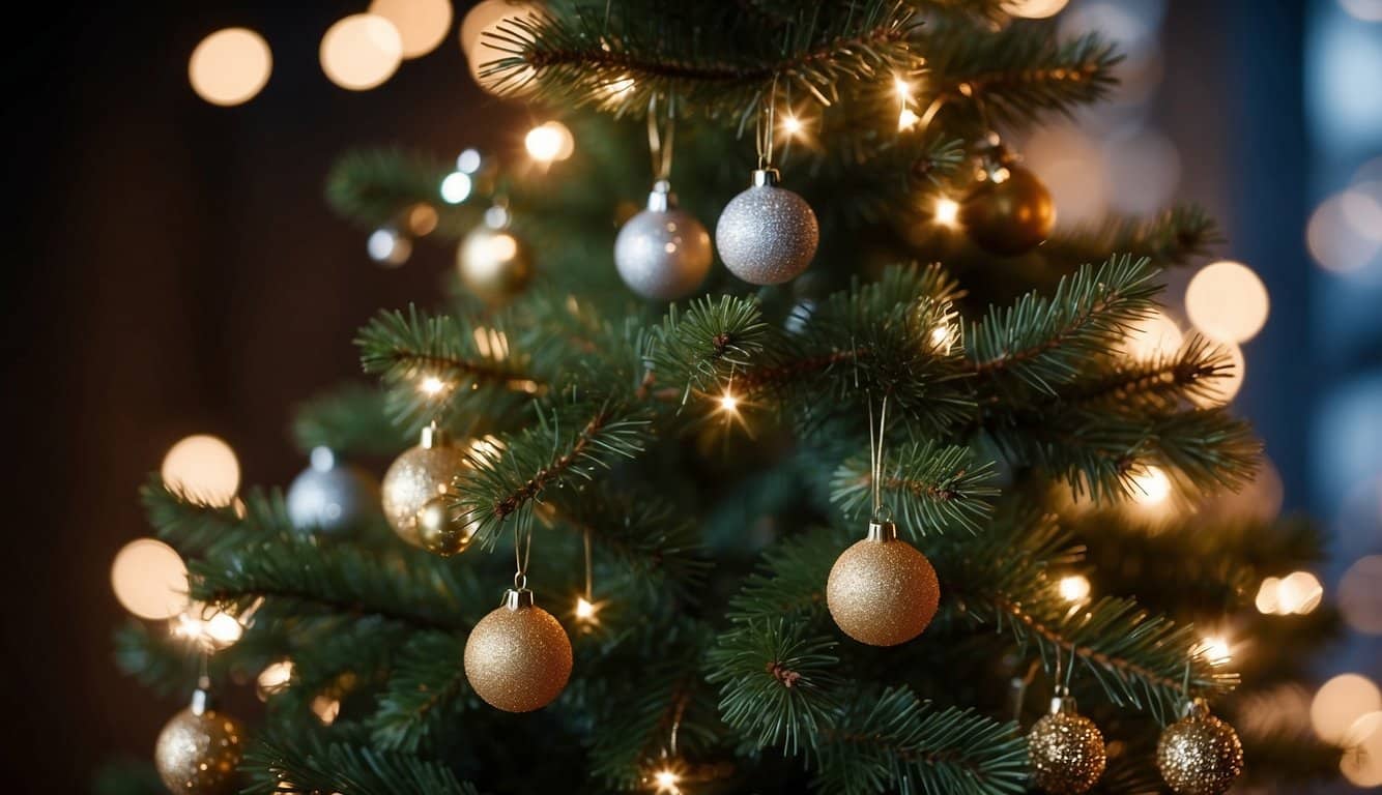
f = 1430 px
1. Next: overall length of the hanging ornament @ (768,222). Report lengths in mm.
117
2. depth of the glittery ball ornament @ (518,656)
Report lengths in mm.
783
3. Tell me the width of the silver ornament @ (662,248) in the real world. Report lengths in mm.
61
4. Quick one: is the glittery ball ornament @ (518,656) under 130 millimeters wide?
yes
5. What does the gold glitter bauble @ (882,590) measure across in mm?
62
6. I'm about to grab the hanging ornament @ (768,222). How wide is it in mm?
58
